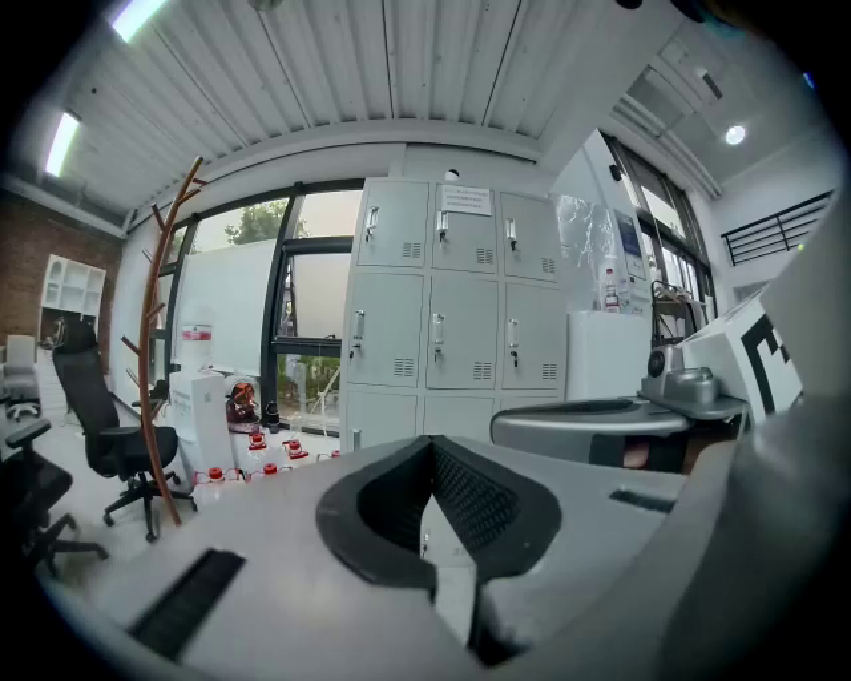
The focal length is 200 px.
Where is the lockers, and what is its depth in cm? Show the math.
Location: (458, 319)
Edges: (460, 388), (465, 274)
Size in the image = √((465 − 460)² + (388 − 274)²) = 114 px
Actual size ≈ 43.4 cm
Depth = focal length × actual size / size in the image = 200 × 43.4 / 114 = 76.1 cm
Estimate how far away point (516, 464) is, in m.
0.07
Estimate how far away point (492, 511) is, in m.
0.06
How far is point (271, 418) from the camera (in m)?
1.27
